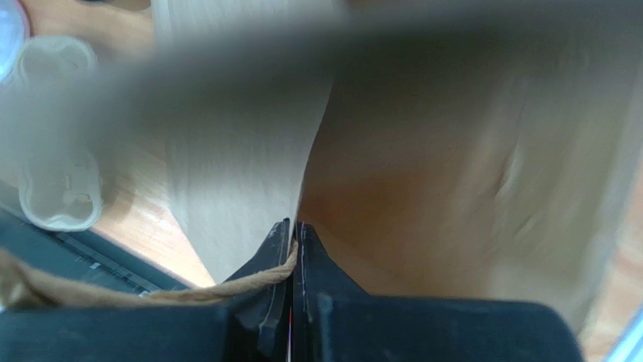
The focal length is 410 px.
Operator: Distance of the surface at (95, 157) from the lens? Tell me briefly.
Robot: Depth: 47.0cm.
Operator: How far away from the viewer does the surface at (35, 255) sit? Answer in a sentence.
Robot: That's 49.1cm.
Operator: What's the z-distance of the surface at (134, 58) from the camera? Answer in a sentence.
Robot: That's 45.9cm.
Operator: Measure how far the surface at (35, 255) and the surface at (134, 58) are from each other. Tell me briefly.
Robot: Estimated: 28.3cm.
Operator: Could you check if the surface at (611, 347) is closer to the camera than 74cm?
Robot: yes
